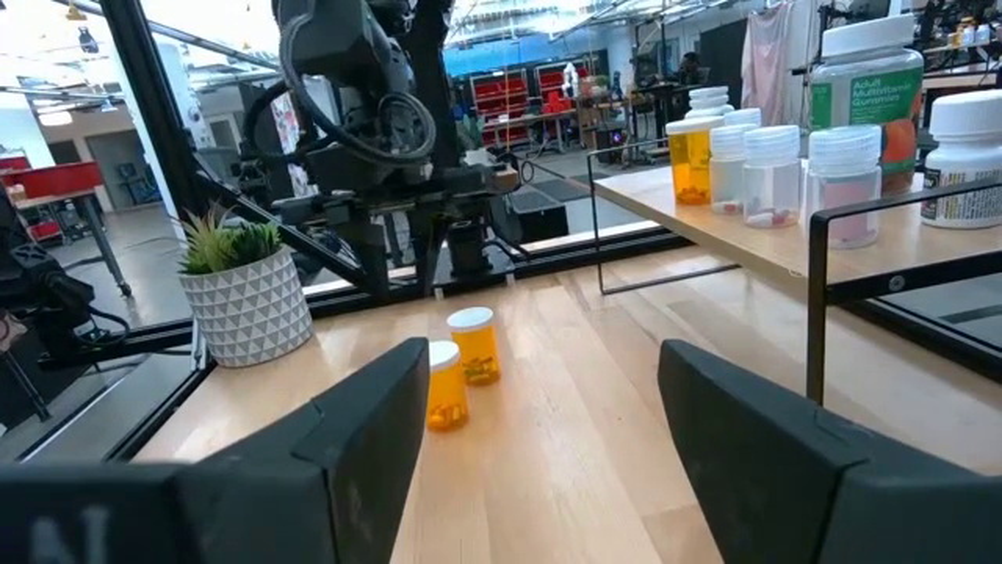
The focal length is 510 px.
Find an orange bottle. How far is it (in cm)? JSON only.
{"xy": [472, 321], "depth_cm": 48.6}
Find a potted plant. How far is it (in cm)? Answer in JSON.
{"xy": [241, 287], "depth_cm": 60.4}
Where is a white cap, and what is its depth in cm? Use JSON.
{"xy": [888, 32], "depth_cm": 32.8}
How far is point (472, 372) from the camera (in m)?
0.497
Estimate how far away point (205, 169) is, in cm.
61.4
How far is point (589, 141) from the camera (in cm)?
423.4
